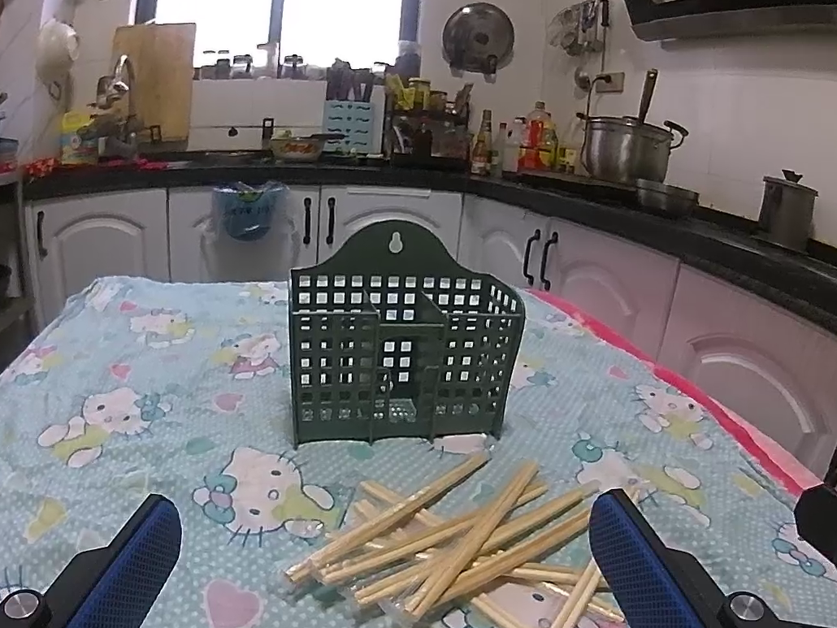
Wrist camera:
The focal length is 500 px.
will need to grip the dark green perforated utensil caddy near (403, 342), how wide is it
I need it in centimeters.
My estimate is 17.6 cm.
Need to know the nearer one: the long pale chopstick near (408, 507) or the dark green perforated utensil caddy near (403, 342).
It's the long pale chopstick.
